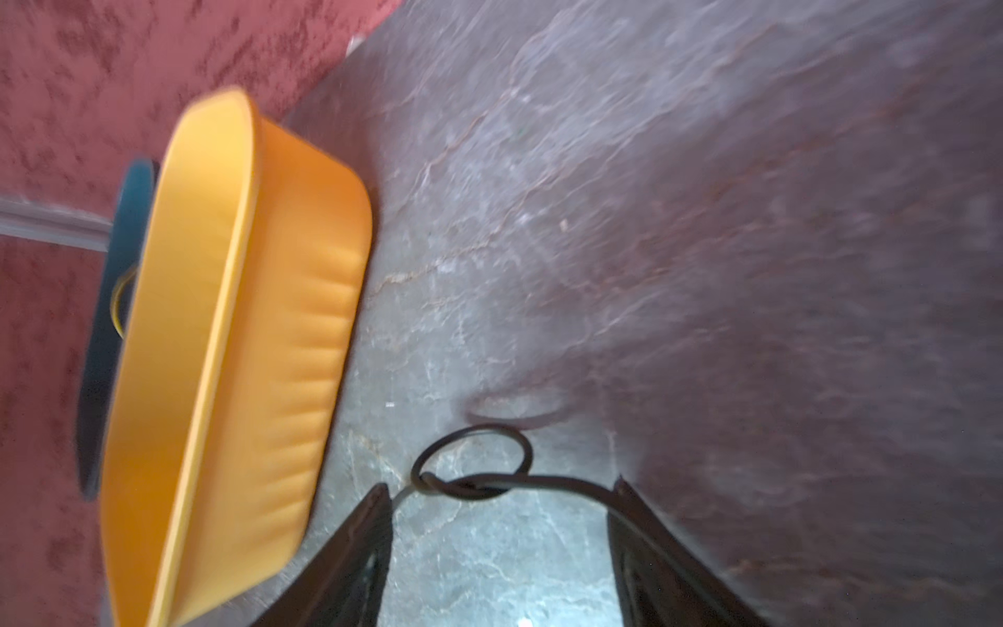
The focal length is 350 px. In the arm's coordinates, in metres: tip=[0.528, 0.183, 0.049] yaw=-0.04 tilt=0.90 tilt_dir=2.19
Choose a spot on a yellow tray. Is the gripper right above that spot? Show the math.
Yellow tray: pixel (255, 253)
Where the gripper would land: (548, 480)
Offset right in the picture ≈ -0.090 m
Offset up in the picture ≈ 0.077 m
Picture right, in the arm's axes = (cos(yaw), sin(yaw)) = (cos(-0.04), sin(-0.04)) = (0.999, -0.040)
Picture up, in the arm's axes = (-sin(yaw), cos(yaw)) = (0.040, 0.999)
Move = offset right · picture right + offset up · picture up = -0.090 · (0.999, -0.040) + 0.077 · (0.040, 0.999) = (-0.087, 0.081) m
Target = tip + move = (0.528, 0.183) + (-0.087, 0.081) = (0.441, 0.264) m
Distance to move = √((-0.087)² + 0.081²) = 0.119 m
Lined up (within 0.02 m)? 0.119 ≥ 0.02, so no
